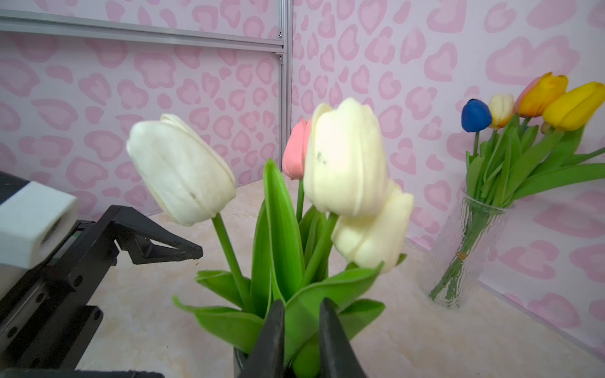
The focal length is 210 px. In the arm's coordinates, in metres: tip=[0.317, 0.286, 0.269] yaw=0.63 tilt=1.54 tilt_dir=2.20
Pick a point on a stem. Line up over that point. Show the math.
Stem: pixel (249, 303)
Where the gripper would land: (298, 320)
Error right in the picture: about -0.029 m
Error up in the picture: about 0.023 m
Picture right, in the arm's axes = (cos(yaw), sin(yaw)) = (cos(0.63), sin(0.63)) = (0.808, 0.589)
Picture up, in the arm's axes = (-sin(yaw), cos(yaw)) = (-0.589, 0.808)
Move = error right * picture right + error up * picture up = -0.029 * (0.808, 0.589) + 0.023 * (-0.589, 0.808) = (-0.037, 0.002) m
Goal = tip + move = (0.317, 0.286) + (-0.037, 0.002) = (0.280, 0.288) m
Distance to move = sqrt((-0.037)^2 + 0.002^2) = 0.037 m
Lined up before moving (within 0.02 m)? 0.037 >= 0.02, so no
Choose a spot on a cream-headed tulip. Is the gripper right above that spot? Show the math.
Cream-headed tulip: pixel (345, 162)
Where the gripper would land: (298, 320)
Error right in the picture: about 0.014 m
Error up in the picture: about 0.011 m
Picture right, in the arm's axes = (cos(yaw), sin(yaw)) = (cos(0.63), sin(0.63)) = (0.808, 0.589)
Picture up, in the arm's axes = (-sin(yaw), cos(yaw)) = (-0.589, 0.808)
Move = error right * picture right + error up * picture up = 0.014 * (0.808, 0.589) + 0.011 * (-0.589, 0.808) = (0.005, 0.017) m
Goal = tip + move = (0.317, 0.286) + (0.005, 0.017) = (0.322, 0.303) m
Distance to move = sqrt(0.005^2 + 0.017^2) = 0.018 m
Lined up (within 0.02 m)? 0.018 < 0.02, so yes
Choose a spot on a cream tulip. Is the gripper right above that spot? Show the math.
Cream tulip: pixel (186, 174)
Where the gripper would land: (298, 320)
Error right in the picture: about -0.045 m
Error up in the picture: about 0.016 m
Picture right, in the arm's axes = (cos(yaw), sin(yaw)) = (cos(0.63), sin(0.63)) = (0.808, 0.589)
Picture up, in the arm's axes = (-sin(yaw), cos(yaw)) = (-0.589, 0.808)
Move = error right * picture right + error up * picture up = -0.045 * (0.808, 0.589) + 0.016 * (-0.589, 0.808) = (-0.046, -0.014) m
Goal = tip + move = (0.317, 0.286) + (-0.046, -0.014) = (0.271, 0.272) m
Distance to move = sqrt((-0.046)^2 + (-0.014)^2) = 0.048 m
Lined up (within 0.02 m)? 0.048 >= 0.02, so no
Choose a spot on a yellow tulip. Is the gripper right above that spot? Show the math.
Yellow tulip: pixel (547, 88)
Where the gripper would land: (298, 320)
Error right in the picture: about 0.278 m
Error up in the picture: about 0.197 m
Picture right, in the arm's axes = (cos(yaw), sin(yaw)) = (cos(0.63), sin(0.63)) = (0.808, 0.589)
Picture up, in the arm's axes = (-sin(yaw), cos(yaw)) = (-0.589, 0.808)
Move = error right * picture right + error up * picture up = 0.278 * (0.808, 0.589) + 0.197 * (-0.589, 0.808) = (0.109, 0.323) m
Goal = tip + move = (0.317, 0.286) + (0.109, 0.323) = (0.426, 0.609) m
Distance to move = sqrt(0.109^2 + 0.323^2) = 0.341 m
Lined up (within 0.02 m)? 0.341 >= 0.02, so no
